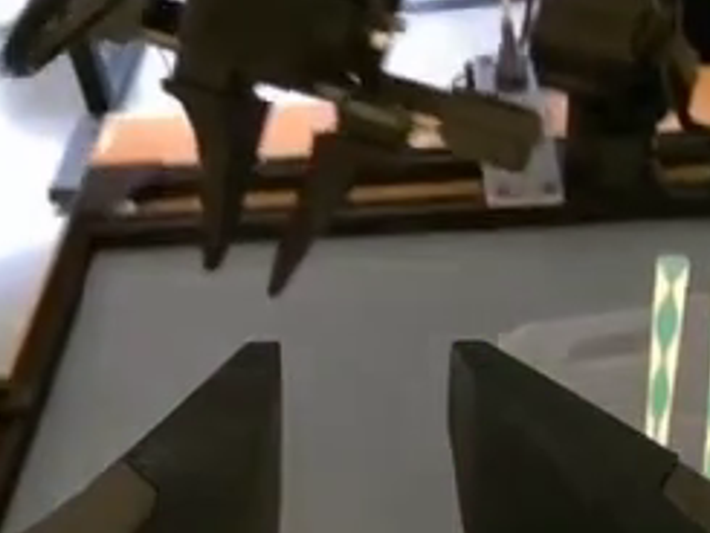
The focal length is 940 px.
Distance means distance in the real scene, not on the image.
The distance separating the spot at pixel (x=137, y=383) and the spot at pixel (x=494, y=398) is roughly 50.0cm.
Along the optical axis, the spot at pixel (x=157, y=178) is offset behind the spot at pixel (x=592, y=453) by 60.9cm.
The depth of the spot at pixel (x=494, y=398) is 9.2cm.
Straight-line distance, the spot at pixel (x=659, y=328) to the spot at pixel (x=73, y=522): 42.1cm.
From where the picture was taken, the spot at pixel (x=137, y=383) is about 56.7cm away.
